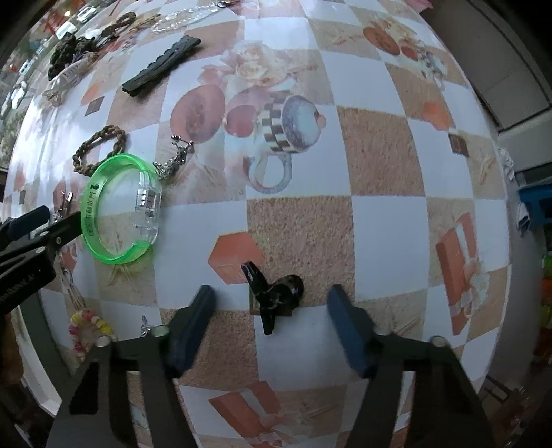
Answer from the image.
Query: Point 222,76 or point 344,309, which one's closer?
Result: I'd say point 344,309.
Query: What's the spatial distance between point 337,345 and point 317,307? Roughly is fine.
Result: That's roughly 3 centimetres.
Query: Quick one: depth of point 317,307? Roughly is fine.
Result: 12 centimetres, roughly.
